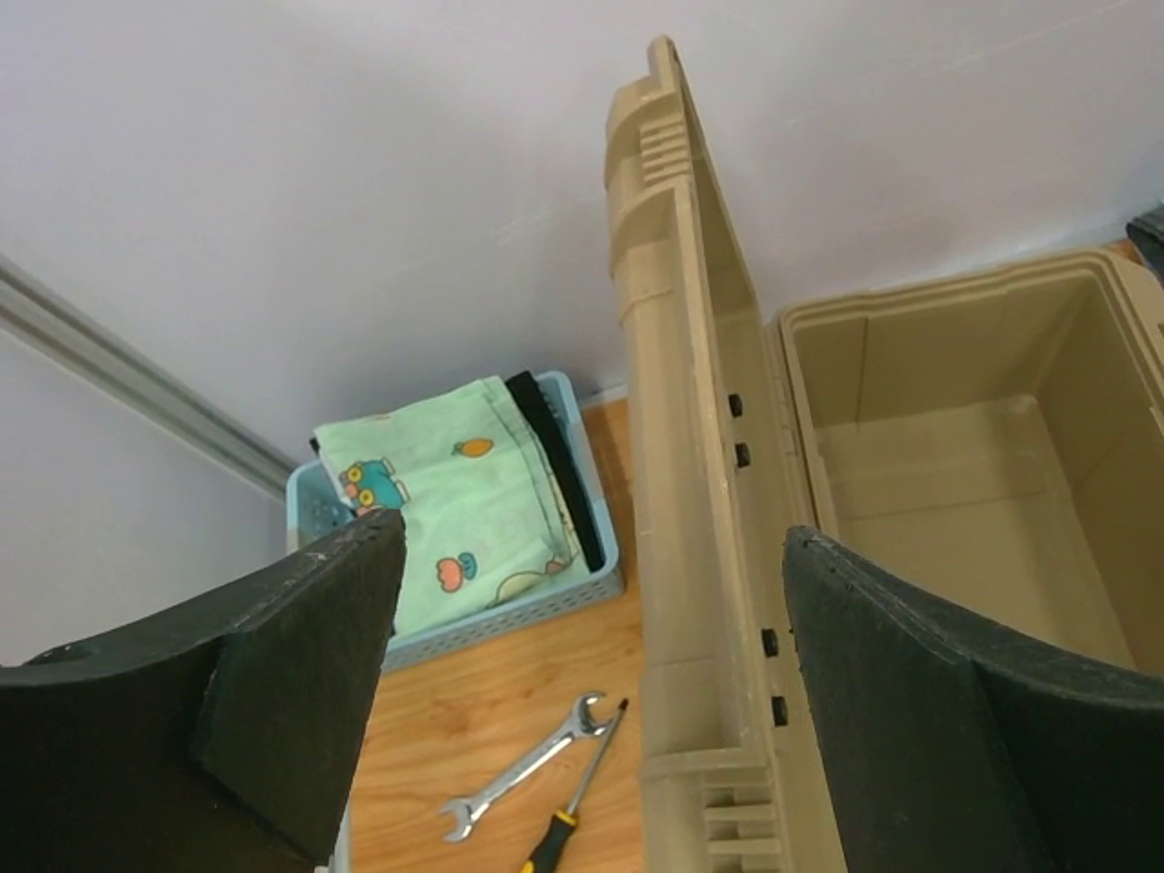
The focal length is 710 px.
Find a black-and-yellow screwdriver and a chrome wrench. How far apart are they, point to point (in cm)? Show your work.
Black-and-yellow screwdriver: pixel (564, 822), depth ≈ 55.3 cm
Chrome wrench: pixel (579, 726), depth ≈ 59.2 cm
Difference across the image ≈ 6.2 cm
Depth difference = 59.2 − 55.3 = 3.9 cm
Total distance = √(difference across the image² + depth difference²) = √(6.2² + 3.9²) = 7.3 cm
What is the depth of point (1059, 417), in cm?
56.5
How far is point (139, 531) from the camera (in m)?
0.57
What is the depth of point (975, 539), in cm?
57.4
